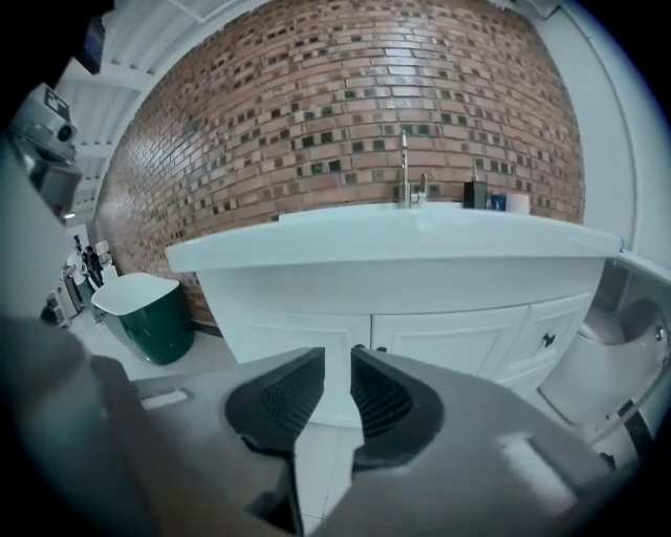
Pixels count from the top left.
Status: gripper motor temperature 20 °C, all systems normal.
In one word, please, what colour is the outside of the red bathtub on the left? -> Green
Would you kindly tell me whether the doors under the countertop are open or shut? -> The doors under the countertop are shut.
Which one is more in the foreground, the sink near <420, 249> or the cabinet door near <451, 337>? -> The sink
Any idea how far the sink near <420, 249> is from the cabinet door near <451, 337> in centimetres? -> 19.1 centimetres
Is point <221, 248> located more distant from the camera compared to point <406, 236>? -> Yes
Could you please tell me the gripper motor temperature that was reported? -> 20 °C
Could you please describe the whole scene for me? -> This is a wide-angle view of a bathroom, with a white vanity and a metal faucet in front of a brick-patterned wall. A green tub with a white interior stands to the left, and a white toilet is partly visible on the right. A gripper with dark, ridged fingertips is at the bottom of the view.
